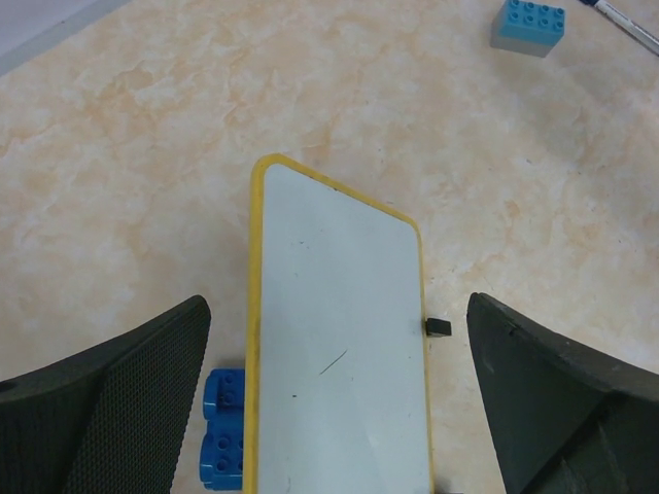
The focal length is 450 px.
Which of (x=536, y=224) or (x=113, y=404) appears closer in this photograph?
(x=113, y=404)

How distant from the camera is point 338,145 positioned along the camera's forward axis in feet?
1.481

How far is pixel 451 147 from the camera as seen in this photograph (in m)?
0.459

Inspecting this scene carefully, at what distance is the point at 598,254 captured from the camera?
0.445 meters

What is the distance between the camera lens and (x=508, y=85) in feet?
1.573

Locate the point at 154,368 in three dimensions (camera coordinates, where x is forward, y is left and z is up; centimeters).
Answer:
(10.6, 4.1, -2.9)

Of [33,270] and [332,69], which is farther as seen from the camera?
[332,69]

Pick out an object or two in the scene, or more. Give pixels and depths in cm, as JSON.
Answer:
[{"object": "whiteboard", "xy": [336, 381], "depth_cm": 27.7}]

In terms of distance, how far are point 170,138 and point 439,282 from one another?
29.9 cm

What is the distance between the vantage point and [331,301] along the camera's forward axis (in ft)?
0.926

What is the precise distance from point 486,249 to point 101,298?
0.366m

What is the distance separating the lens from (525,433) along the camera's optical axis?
0.326ft

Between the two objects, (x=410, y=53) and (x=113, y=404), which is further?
(x=410, y=53)

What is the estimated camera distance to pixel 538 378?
0.094 meters

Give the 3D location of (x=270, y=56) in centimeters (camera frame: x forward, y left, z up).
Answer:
(46.8, 6.2, 20.1)

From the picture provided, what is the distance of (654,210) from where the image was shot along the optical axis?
460 mm

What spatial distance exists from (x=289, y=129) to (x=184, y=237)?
14.9cm

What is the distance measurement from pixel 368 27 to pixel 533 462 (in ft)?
1.584
